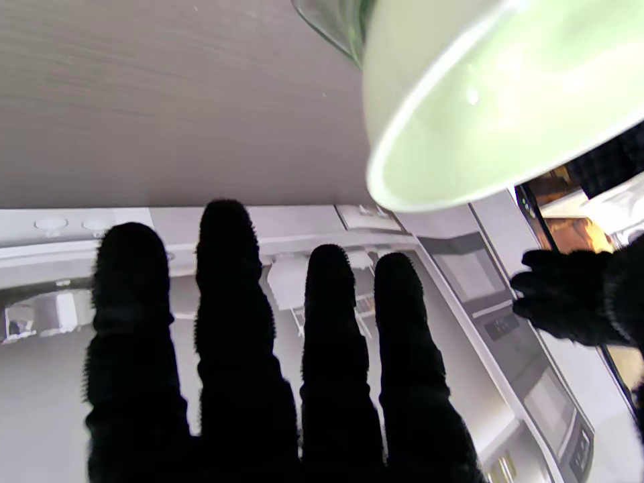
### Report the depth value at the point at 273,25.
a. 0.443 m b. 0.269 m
b

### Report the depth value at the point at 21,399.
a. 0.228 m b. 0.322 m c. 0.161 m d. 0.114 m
b

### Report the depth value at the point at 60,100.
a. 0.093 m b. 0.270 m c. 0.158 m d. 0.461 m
b

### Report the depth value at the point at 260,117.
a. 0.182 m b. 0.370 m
b

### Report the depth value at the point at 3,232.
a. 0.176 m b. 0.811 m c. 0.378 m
c

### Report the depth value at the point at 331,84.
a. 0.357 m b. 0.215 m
a

